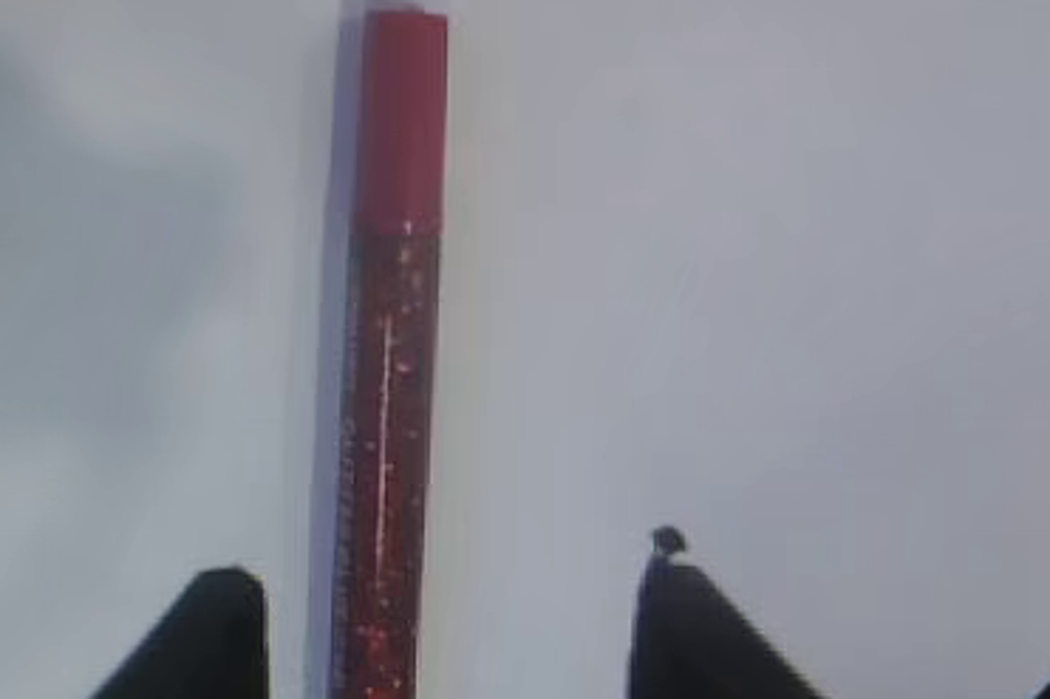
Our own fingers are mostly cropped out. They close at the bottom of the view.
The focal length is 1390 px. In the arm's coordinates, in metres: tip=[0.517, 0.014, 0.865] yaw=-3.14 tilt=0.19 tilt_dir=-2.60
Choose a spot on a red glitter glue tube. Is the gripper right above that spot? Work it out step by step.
Red glitter glue tube: at (383, 482)
Spot straight below the gripper: (345, 345)
Error right in the picture: about 0.005 m
Error up in the picture: about -0.021 m
Picture right, in the arm's axes = (cos(yaw), sin(yaw)) = (cos(-3.14), sin(-3.14)) = (-1.000, -0.002)
Picture up, in the arm's axes = (-sin(yaw), cos(yaw)) = (0.002, -1.000)
Move = error right * picture right + error up * picture up = 0.005 * (-1.000, -0.002) + (-0.021) * (0.002, -1.000) = (-0.005, 0.021) m
Goal = tip + move = (0.517, 0.014) + (-0.005, 0.021) = (0.512, 0.035) m
Distance to move = sqrt((-0.005)^2 + 0.021^2) = 0.022 m
Lined up (within 0.02 m)? 0.022 >= 0.02, so no
